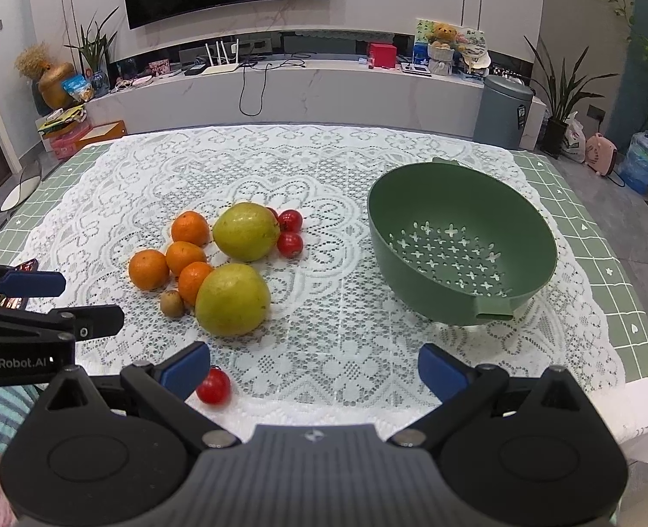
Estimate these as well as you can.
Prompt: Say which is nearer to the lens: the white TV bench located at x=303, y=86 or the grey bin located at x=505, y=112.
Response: The grey bin

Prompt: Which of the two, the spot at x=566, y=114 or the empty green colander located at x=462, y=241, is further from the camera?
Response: The spot at x=566, y=114

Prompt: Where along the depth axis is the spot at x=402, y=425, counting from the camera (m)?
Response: 0.233 meters

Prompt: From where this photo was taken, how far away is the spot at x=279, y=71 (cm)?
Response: 141.6 centimeters

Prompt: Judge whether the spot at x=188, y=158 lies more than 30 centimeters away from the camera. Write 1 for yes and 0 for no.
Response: 1

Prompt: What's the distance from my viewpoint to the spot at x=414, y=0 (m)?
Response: 1.244 meters

